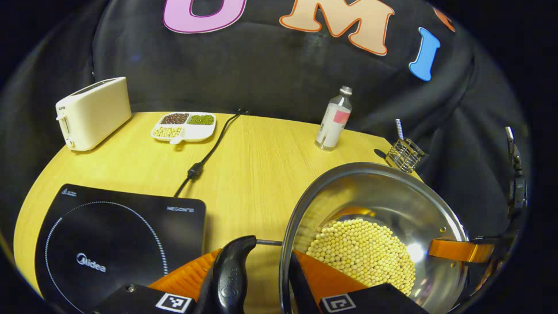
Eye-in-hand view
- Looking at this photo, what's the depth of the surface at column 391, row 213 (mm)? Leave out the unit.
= 208
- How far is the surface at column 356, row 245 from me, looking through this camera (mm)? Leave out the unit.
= 179
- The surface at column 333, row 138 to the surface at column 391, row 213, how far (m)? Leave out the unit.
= 0.278
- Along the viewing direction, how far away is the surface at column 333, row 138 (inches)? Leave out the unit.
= 17.7
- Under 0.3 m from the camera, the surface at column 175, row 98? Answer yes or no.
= no
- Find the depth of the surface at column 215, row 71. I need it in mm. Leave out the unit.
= 484
